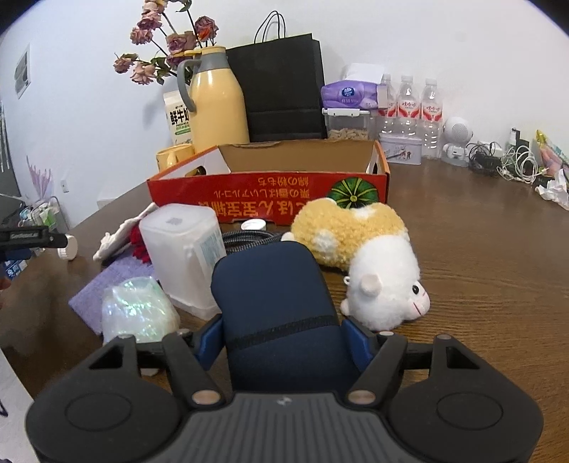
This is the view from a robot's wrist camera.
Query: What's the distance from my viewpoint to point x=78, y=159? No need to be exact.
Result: 1.04 metres.
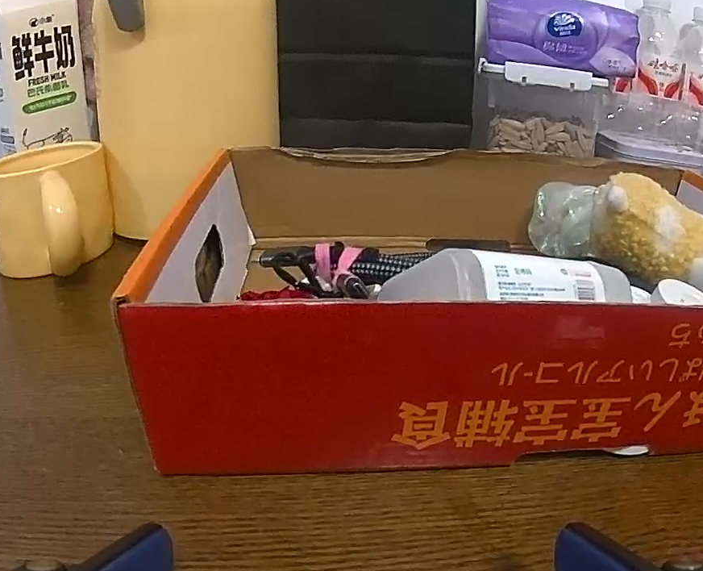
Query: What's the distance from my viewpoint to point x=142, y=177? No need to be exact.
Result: 0.40 metres.
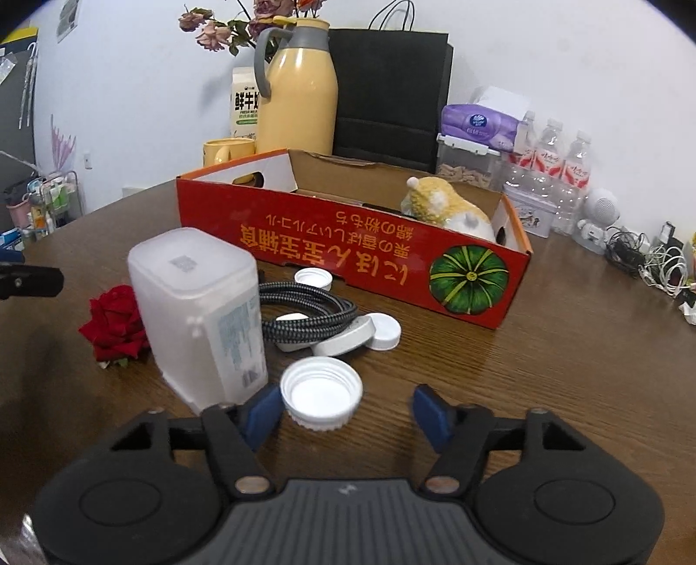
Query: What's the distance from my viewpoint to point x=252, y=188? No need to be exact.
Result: 0.24 metres.
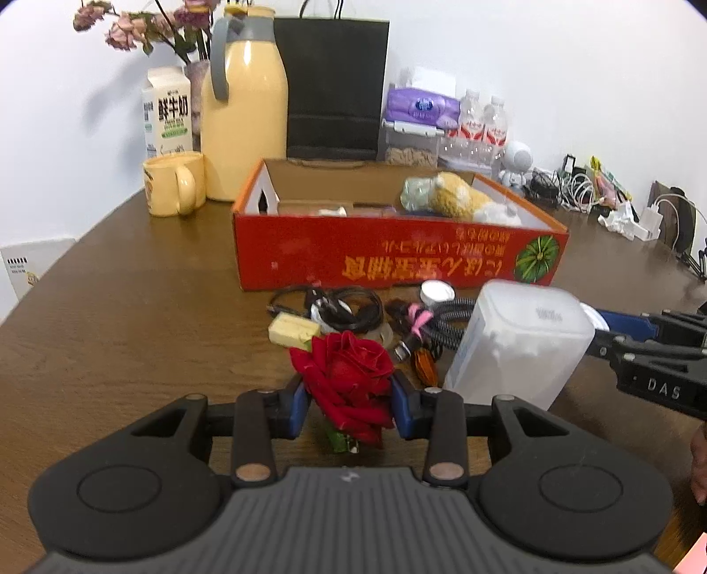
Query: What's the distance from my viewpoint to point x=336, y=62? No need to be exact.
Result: 0.48 metres.
